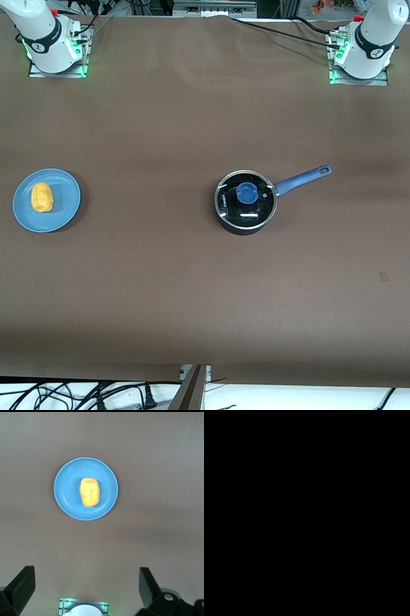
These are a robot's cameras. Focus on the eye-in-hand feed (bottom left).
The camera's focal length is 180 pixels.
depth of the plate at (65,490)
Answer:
Around 57.1 cm
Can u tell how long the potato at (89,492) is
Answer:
Around 9.0 cm
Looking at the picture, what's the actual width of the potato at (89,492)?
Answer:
Around 5.8 cm
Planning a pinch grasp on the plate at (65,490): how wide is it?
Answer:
Around 20.2 cm
